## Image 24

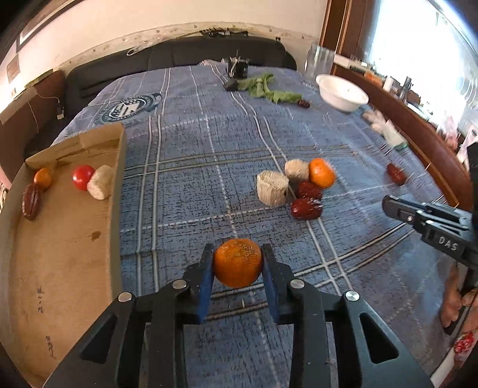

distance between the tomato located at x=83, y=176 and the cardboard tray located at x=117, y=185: 6.0 cm.
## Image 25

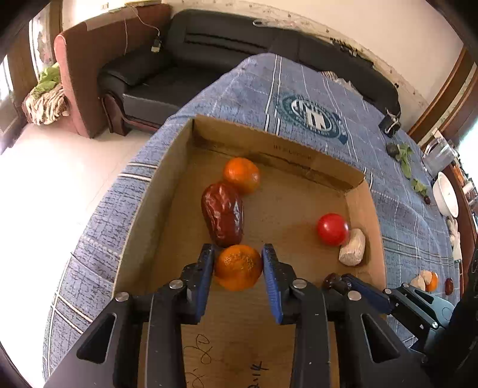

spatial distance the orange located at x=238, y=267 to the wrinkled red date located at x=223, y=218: 3.6 cm.
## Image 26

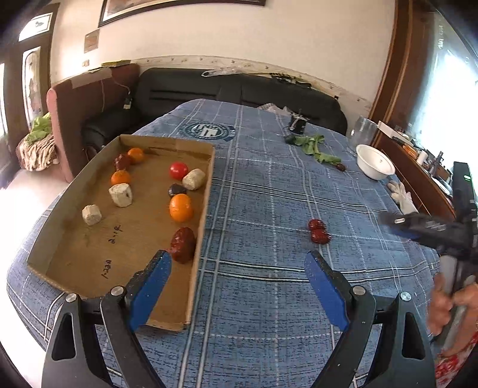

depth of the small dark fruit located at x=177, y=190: 24.9 cm.
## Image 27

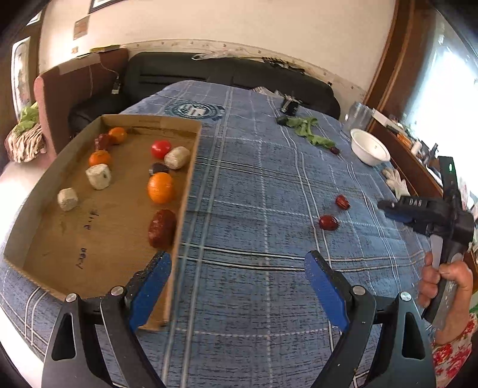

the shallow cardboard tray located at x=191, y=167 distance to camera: 21.0 cm.
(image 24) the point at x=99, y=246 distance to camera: 12.7 cm.
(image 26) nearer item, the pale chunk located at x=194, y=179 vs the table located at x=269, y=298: The table.
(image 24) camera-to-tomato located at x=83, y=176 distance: 14.7 cm.
